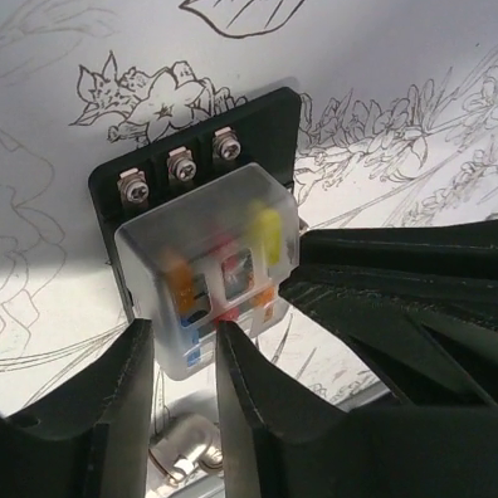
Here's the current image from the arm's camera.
How far is the fuse box at pixel x=206, y=258 in front of your fingers, counting only the direction they point? -> 5 mm more.
Which way is the fuse box at pixel x=206, y=258 from the fingertips, left or right, and how far? -> Roughly 11 mm right.
